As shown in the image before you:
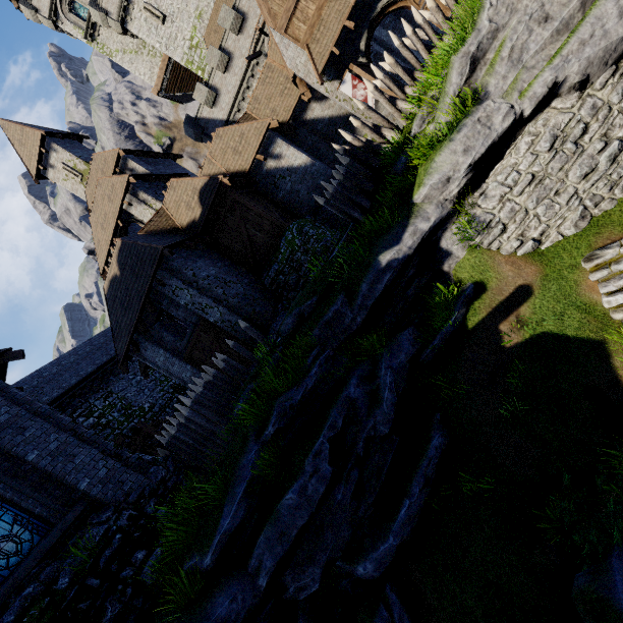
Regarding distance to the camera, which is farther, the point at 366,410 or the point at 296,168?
the point at 296,168

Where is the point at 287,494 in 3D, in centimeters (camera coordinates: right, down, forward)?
(-46, 352, 628)

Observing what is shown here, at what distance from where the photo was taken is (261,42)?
90.3ft

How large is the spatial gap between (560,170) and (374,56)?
25.7 meters

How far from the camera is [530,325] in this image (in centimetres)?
790

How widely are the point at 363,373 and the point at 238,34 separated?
32266 millimetres

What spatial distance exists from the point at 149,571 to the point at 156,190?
19374 mm

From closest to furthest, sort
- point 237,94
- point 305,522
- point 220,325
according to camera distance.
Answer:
point 305,522 < point 220,325 < point 237,94

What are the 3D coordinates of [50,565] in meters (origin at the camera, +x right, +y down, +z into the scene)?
(-5.68, 5.52, 7.08)

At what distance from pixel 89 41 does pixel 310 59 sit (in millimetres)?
38159

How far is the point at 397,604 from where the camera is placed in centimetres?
647

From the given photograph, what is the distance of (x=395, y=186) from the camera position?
1013 cm

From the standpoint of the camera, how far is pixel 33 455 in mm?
8429

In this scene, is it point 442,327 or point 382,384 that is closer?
point 382,384

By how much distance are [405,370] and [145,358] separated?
43.9 feet

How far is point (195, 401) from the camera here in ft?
34.0

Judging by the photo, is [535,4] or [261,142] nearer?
[535,4]

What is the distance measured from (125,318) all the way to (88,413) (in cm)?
1187

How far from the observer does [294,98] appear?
718 inches

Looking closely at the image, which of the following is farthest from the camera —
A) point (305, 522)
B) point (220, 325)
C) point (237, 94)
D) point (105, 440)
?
point (237, 94)

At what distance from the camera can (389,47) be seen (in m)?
23.9

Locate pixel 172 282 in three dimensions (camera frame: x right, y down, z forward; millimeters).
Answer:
(-6010, -1257, 14085)

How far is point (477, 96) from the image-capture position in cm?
846
